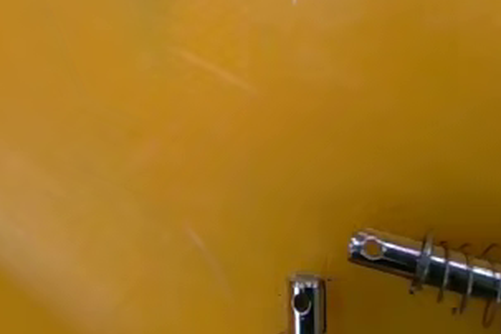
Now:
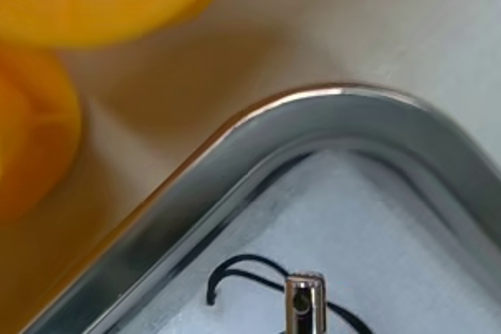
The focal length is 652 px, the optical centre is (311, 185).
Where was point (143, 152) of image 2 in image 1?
out of view
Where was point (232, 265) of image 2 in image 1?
out of view
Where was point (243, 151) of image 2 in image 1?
out of view
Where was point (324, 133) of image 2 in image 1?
out of view
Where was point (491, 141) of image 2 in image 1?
out of view
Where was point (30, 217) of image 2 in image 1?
out of view
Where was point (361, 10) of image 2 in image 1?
out of view
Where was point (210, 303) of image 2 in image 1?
out of view
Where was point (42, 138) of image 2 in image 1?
out of view
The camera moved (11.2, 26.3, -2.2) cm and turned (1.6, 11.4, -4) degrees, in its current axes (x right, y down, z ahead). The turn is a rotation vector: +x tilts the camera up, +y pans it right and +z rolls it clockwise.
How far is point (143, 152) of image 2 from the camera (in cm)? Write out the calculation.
Match in image 1: out of view, so can't triangulate
Depth by eye ≈ 16.8 cm
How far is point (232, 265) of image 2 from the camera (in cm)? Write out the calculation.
Match in image 1: out of view, so can't triangulate
Depth by eye ≈ 17.0 cm
